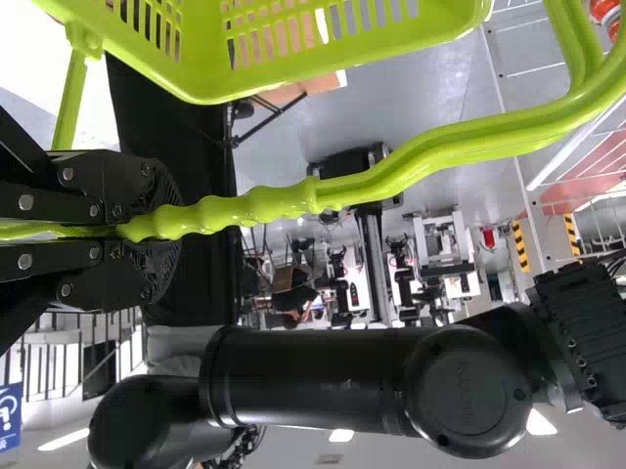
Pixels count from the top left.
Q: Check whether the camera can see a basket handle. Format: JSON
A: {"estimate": true}
